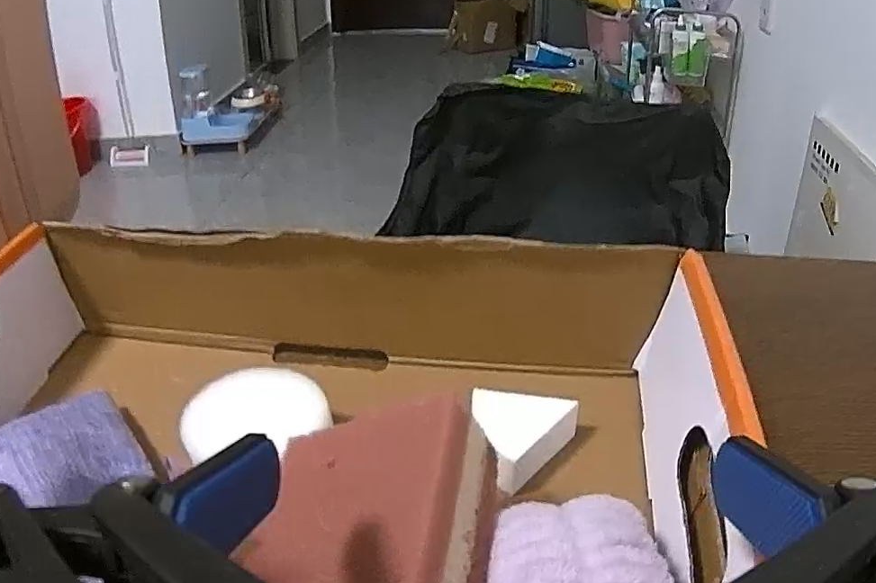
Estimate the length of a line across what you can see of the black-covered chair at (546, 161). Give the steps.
Physical span ≈ 50.2 cm
Opposite edges: (409, 155), (730, 170)
Span in pixels = √((730 - 409)² + (170 - 155)²) = 321 px
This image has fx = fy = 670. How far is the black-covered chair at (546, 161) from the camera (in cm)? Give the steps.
Distance = focal length × physical span / span in pixels = 670 × 50.2 / 321 = 104.8 cm
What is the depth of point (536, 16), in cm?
277.7
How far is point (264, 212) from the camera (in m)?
2.19
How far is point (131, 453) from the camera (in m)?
0.23
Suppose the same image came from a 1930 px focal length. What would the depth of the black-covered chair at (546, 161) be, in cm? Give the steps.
Distance = focal length × physical span / span in pixels = 1930 × 50.2 / 321 = 301.8 cm
